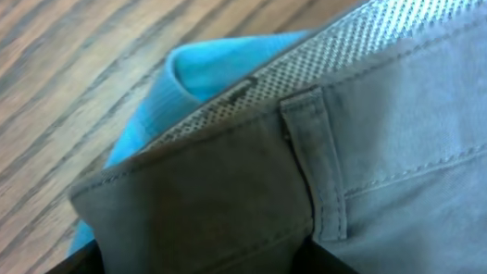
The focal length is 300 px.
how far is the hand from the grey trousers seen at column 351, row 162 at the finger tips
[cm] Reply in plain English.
5.2 cm away.

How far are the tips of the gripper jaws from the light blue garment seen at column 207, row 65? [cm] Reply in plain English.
The gap is 6.0 cm.

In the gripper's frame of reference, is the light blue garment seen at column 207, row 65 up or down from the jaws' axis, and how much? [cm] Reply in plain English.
The gripper should go 5.4 cm up.

